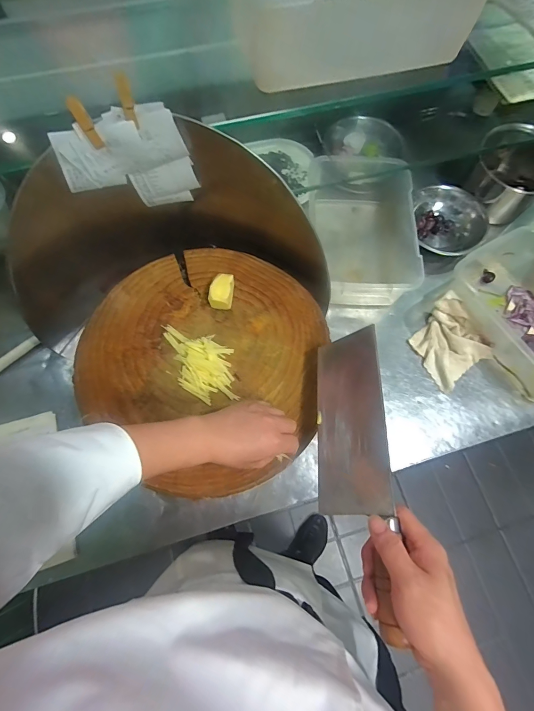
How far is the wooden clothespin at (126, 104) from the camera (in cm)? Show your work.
Edges: (121, 72), (137, 129)
Real span ~ 7.3 cm
Apparent span = sqrt((137 - 121)**2 + (129 - 72)**2) = 59 px
Focal length ~ 340 px
Depth = focal length * real span / apparent span = 340 * 7.3 / 59 = 42.1 cm
